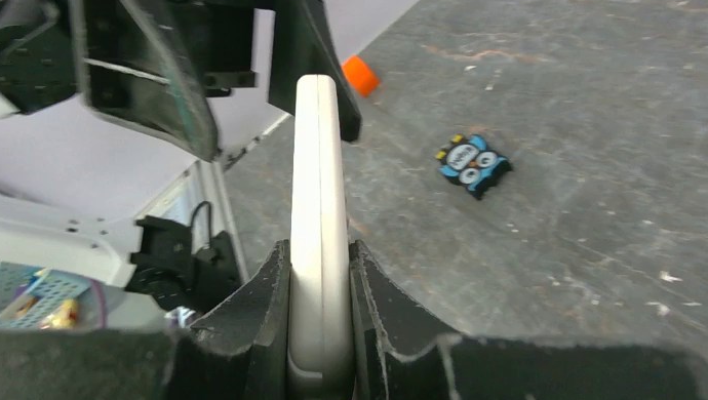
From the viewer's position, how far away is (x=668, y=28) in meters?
0.434

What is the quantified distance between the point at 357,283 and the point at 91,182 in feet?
2.593

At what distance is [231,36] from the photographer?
9.39 inches

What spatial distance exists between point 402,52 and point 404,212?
26.1 centimetres

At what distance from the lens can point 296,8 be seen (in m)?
0.222

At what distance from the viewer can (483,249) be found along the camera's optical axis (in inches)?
16.71

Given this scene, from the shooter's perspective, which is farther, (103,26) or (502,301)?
(502,301)

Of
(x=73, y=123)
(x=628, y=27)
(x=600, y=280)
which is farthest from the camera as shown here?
(x=73, y=123)

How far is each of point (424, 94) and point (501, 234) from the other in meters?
0.224

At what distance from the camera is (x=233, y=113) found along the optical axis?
763 mm

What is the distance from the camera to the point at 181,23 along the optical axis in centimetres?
20.8

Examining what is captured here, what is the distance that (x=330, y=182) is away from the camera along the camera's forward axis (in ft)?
0.459

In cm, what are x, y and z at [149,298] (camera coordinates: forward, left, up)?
(67.8, 32.2, -15.6)

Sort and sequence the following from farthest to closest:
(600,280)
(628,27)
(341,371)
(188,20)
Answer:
(628,27)
(600,280)
(188,20)
(341,371)

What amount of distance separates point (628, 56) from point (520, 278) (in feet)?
0.801

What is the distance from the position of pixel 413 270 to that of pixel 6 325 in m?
0.749

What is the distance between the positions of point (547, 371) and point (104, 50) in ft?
0.678

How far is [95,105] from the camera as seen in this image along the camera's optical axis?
18.6cm

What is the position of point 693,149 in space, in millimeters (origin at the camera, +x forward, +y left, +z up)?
(371, -273, 41)

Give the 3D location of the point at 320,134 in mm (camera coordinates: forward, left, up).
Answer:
(156, 12, 23)

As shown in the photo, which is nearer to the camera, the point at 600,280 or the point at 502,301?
the point at 600,280

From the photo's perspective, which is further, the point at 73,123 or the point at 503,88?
the point at 73,123

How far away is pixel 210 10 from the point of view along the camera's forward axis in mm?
220
